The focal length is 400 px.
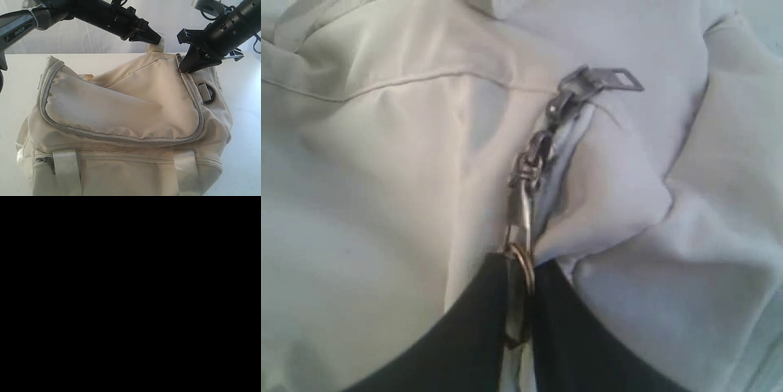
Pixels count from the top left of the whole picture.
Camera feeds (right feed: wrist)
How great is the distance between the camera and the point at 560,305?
8.8 cm

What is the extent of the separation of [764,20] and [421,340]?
0.977 feet

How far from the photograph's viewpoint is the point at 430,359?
6.6 cm

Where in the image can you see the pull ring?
[528, 263]

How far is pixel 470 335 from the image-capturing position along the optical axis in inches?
2.97

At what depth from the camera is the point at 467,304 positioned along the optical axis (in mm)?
87

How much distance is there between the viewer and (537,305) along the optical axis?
0.318 feet

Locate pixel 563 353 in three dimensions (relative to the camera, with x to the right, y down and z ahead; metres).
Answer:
(0.007, 0.030, 0.070)

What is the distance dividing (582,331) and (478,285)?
0.028 metres

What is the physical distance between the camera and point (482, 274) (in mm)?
101

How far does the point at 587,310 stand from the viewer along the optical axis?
8.6 cm

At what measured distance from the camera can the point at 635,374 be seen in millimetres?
65

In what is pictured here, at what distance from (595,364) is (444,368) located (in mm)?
25

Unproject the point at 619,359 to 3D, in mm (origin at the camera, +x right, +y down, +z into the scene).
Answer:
(17, 31, 69)
